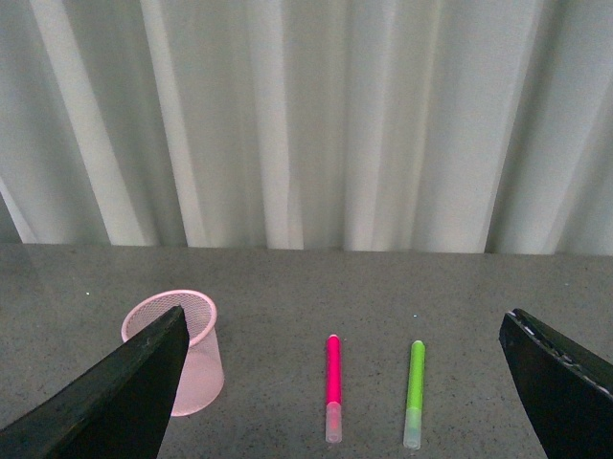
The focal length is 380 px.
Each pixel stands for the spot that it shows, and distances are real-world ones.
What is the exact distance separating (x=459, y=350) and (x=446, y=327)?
40mm

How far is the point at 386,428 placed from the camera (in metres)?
0.375

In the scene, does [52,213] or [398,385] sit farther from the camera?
[52,213]

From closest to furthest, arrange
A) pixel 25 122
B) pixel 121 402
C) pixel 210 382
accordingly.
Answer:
pixel 121 402 < pixel 210 382 < pixel 25 122

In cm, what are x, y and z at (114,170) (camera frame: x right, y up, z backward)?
(-31.1, 10.3, -61.3)

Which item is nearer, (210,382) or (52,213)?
(210,382)

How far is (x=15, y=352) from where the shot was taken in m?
0.472

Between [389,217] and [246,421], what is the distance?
406mm

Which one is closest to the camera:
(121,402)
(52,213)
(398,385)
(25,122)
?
(121,402)

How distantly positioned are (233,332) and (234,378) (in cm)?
7.4

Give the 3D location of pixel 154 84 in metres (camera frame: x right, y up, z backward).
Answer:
(-0.229, 0.226, -0.570)

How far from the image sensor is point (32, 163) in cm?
63.1

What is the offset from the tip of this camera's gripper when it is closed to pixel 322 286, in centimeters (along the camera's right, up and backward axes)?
(1.6, -5.6, -47.7)

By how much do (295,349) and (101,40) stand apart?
1.651 ft

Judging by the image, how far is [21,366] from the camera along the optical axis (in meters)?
0.453

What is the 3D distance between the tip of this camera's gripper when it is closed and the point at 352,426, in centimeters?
32.8

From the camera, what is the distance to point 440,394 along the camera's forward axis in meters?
0.407

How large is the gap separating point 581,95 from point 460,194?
0.671 feet

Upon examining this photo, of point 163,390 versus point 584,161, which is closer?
point 163,390

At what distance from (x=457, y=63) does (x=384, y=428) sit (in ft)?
1.575

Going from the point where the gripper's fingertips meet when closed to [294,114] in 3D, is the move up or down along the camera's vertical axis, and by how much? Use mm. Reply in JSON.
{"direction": "up", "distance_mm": 198}

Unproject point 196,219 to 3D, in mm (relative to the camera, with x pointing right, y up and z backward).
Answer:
(-187, 25, -648)

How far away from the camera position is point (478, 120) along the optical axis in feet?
1.813

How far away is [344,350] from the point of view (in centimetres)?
46.5

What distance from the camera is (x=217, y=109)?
58.1 centimetres

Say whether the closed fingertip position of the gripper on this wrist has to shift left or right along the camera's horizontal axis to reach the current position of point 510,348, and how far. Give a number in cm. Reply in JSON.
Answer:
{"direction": "right", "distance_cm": 4.3}

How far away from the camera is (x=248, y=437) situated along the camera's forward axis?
37.1cm
